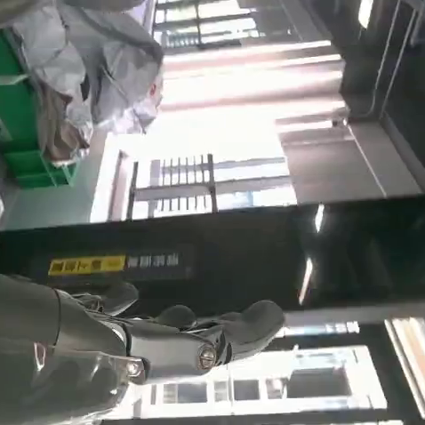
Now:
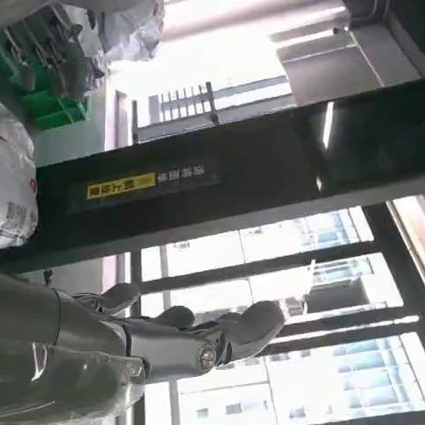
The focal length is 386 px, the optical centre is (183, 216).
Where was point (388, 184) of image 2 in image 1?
[379, 304]
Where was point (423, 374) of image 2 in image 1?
out of view
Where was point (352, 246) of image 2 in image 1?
[338, 336]
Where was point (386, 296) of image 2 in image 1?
[369, 390]
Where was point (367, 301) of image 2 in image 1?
[350, 393]
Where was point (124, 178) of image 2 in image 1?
[92, 256]
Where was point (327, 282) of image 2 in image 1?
[310, 367]
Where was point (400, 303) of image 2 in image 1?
[384, 405]
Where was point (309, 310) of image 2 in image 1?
[289, 395]
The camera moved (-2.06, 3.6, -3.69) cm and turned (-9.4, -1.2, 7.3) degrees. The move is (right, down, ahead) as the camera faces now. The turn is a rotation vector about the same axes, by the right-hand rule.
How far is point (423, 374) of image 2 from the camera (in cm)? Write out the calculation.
In image 1: out of view, so can't triangulate
Depth ≈ 263.1 cm
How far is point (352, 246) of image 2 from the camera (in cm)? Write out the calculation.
In image 1: (338, 336)
Lens distortion: small
With the camera's turn undone = (338, 336) rotated by (9.4, 1.2, -7.3) degrees = (352, 250)
Disparity in y = 250 − 246 = 4 px, too small to triangulate
Depth ≈ 325.2 cm
